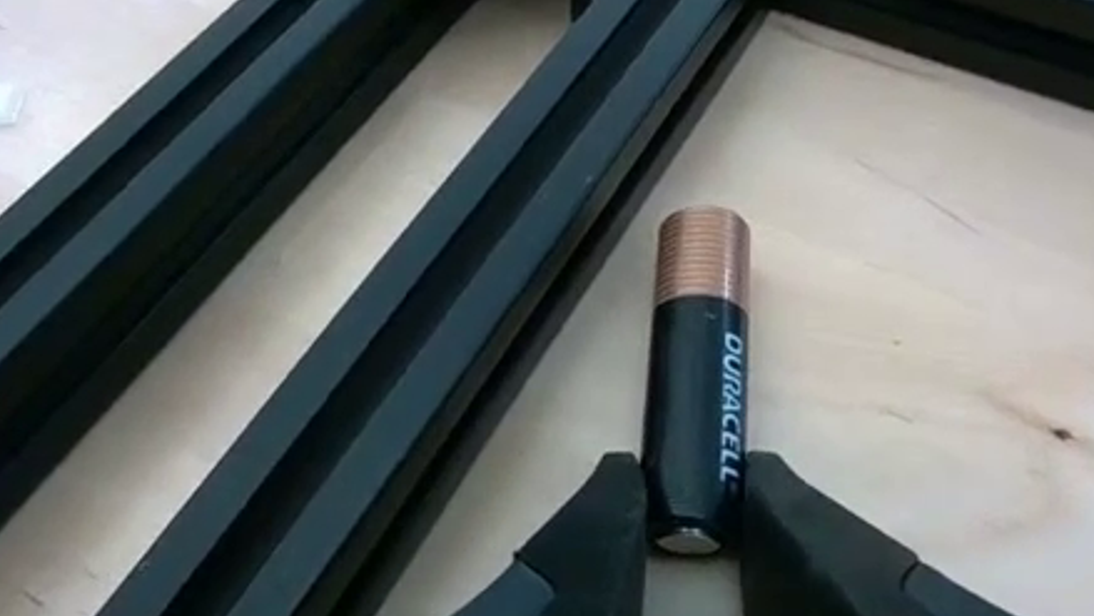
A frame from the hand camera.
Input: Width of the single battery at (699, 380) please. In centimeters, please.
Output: about 1.2 centimeters
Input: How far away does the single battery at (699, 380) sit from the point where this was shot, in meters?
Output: about 0.099 meters
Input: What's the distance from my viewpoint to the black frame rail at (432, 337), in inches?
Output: about 3.8 inches
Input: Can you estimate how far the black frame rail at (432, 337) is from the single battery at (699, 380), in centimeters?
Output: about 3.3 centimeters
